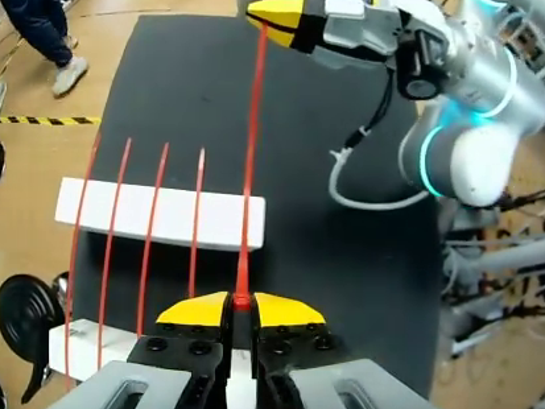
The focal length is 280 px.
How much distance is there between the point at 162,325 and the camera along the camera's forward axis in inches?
2.94

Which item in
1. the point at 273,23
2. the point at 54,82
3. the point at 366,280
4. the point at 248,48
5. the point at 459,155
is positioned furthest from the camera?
the point at 54,82

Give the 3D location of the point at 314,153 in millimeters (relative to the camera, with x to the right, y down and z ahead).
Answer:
(78, -92, 503)

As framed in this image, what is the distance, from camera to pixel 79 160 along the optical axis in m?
1.148

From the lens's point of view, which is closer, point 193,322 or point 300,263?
point 193,322

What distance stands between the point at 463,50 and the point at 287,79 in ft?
1.274

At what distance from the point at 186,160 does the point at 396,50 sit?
1.187 ft

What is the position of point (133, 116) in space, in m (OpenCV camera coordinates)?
(-0.255, -0.159, 0.452)

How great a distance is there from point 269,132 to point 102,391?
0.486 metres

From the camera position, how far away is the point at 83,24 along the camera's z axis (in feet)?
4.336

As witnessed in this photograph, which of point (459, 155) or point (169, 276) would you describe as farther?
point (169, 276)

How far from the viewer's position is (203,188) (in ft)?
1.475

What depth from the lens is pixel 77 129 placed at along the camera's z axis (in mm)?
1175

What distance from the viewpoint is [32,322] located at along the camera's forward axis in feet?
1.945

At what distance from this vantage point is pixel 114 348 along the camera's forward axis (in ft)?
0.901

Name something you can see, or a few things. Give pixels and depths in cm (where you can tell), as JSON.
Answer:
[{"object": "blocks", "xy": [160, 214], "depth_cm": 32.0}, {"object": "red tape", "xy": [250, 152]}]

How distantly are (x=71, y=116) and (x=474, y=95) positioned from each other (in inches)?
65.22

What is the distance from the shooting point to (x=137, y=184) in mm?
428
